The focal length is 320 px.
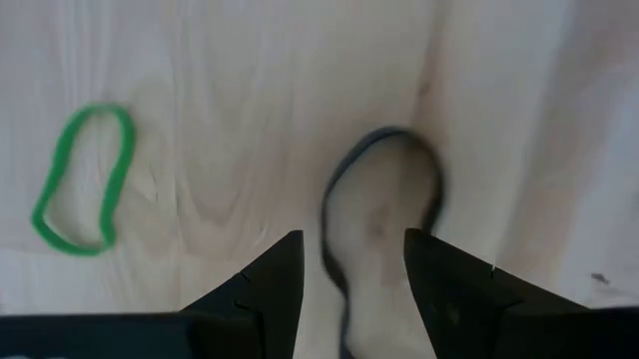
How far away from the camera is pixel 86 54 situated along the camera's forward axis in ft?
0.402

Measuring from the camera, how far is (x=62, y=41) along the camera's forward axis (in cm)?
12.1

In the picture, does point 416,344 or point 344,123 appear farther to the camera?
point 416,344

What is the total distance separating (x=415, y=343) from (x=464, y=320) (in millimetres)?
98

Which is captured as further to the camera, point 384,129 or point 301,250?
point 384,129

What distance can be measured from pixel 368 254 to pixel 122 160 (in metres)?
0.112

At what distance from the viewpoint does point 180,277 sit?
148 millimetres

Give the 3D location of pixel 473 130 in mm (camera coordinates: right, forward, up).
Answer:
(60, 126, 21)

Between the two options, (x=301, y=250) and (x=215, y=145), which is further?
(x=215, y=145)

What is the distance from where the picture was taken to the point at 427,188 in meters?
0.134

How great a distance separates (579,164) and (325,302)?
0.122 m

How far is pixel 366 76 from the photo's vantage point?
0.122m

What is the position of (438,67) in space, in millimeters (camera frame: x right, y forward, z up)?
(44, 120, 43)

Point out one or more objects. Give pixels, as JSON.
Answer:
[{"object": "green band", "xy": [86, 179]}, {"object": "dark band", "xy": [384, 203]}]

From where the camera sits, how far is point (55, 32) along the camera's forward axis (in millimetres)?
121

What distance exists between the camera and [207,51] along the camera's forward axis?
121mm

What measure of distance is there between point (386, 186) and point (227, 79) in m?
0.076

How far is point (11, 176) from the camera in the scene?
13.6 centimetres
